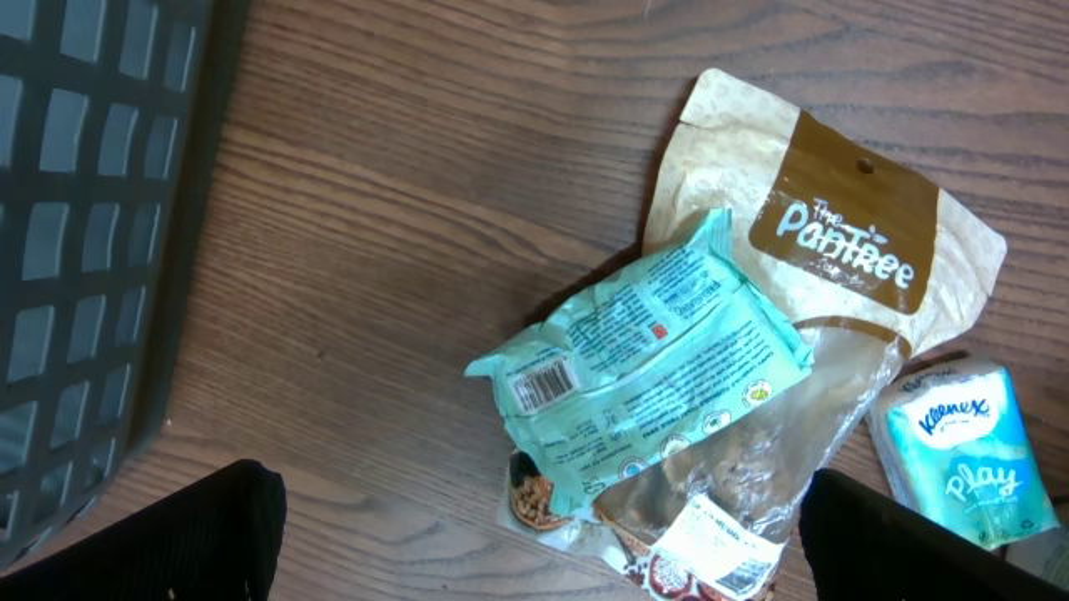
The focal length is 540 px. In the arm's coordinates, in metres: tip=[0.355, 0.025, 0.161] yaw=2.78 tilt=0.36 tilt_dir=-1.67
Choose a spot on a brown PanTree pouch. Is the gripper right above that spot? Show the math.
Brown PanTree pouch: at (862, 249)
Going straight down, the gripper lands at: (564, 348)
Gap right in the picture ≈ 0.114 m
Gap up in the picture ≈ 0.043 m
Picture right, in the arm's axes = (cos(yaw), sin(yaw)) = (cos(2.78), sin(2.78)) = (-0.935, 0.354)
Picture up, in the arm's axes = (-sin(yaw), cos(yaw)) = (-0.354, -0.935)
Move = gap right × picture right + gap up × picture up = 0.114 × (-0.935, 0.354) + 0.043 × (-0.354, -0.935) = (-0.122, 0.000) m
Target = tip + move = (0.355, 0.025) + (-0.122, 0.000) = (0.233, 0.025) m
Length of the move = √((-0.122)² + 0.000²) = 0.122 m
Lined up (within 0.02 m)? 0.122 ≥ 0.02, so no
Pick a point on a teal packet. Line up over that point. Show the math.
Teal packet: at (665, 349)
Going straight down, the gripper lands at: (564, 348)
Gap right in the picture ≈ 0.040 m
Gap up in the picture ≈ 0.002 m
Picture right, in the arm's axes = (cos(yaw), sin(yaw)) = (cos(2.78), sin(2.78)) = (-0.935, 0.354)
Picture up, in the arm's axes = (-sin(yaw), cos(yaw)) = (-0.354, -0.935)
Move = gap right × picture right + gap up × picture up = 0.040 × (-0.935, 0.354) + 0.002 × (-0.354, -0.935) = (-0.038, 0.012) m
Target = tip + move = (0.355, 0.025) + (-0.038, 0.012) = (0.317, 0.037) m
Length of the move = √((-0.038)² + 0.012²) = 0.040 m
Lined up before moving (within 0.02 m)? 0.040 ≥ 0.02, so no
